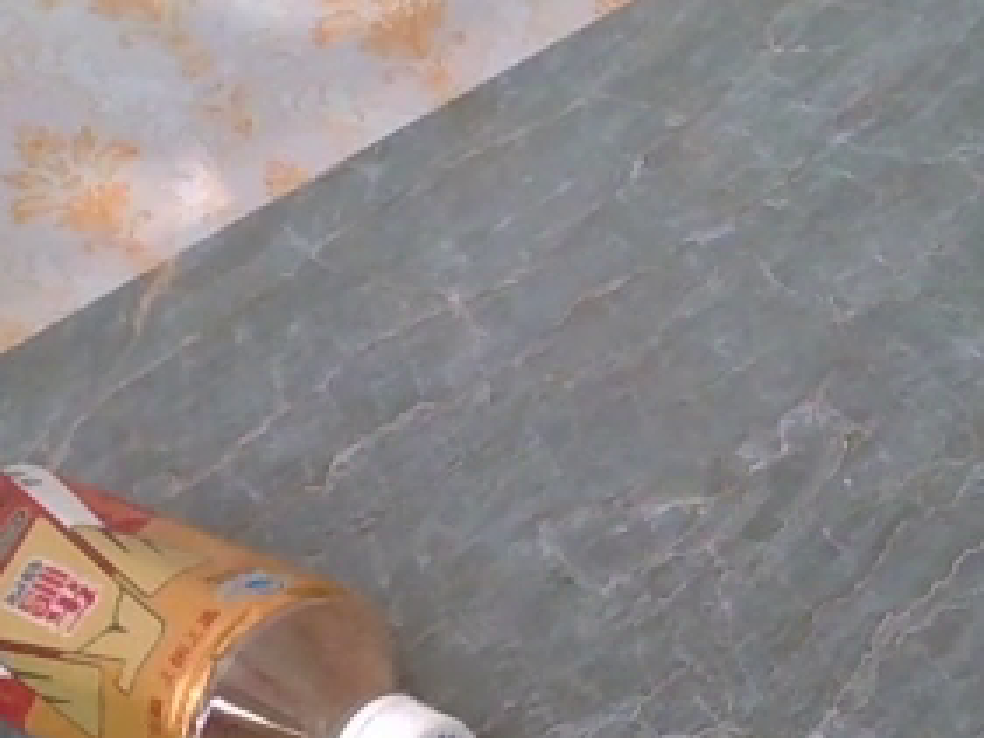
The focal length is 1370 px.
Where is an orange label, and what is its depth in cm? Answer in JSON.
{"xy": [68, 606], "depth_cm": 32.4}
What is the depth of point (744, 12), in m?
0.43
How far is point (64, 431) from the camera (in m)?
0.50
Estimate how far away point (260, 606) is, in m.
0.30
